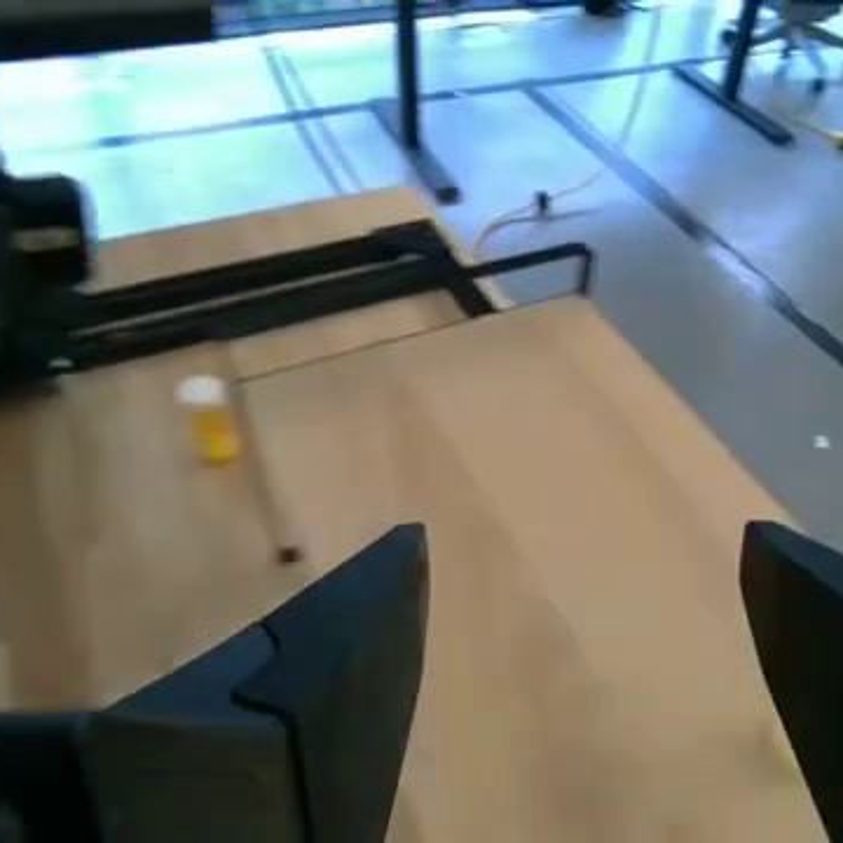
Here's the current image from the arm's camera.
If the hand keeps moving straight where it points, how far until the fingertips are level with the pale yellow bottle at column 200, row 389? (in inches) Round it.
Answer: 15
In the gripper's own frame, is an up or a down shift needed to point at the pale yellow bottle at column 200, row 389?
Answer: down
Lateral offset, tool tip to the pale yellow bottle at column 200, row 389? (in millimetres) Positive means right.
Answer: -223
